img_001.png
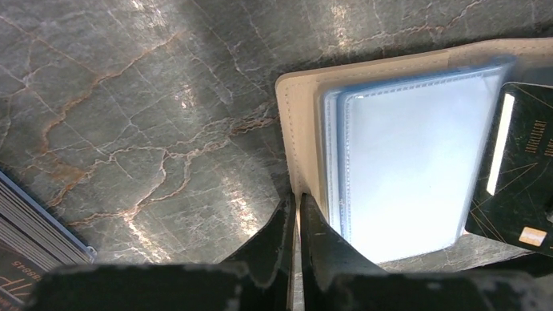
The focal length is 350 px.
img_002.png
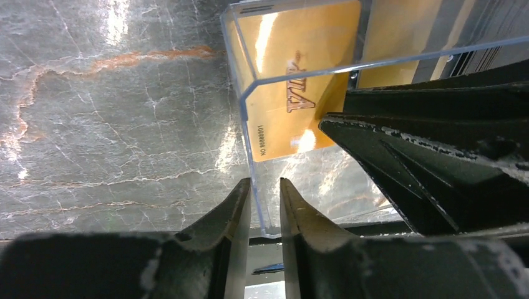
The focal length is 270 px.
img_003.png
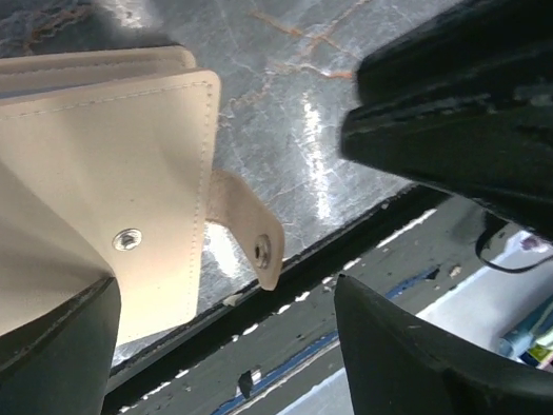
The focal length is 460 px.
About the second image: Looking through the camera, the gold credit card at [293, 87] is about 13.3 centimeters away.
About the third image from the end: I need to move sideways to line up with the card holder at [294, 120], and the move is 0.1 centimeters left.
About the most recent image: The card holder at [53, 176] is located 6.5 centimeters from the end effector's fingertips.
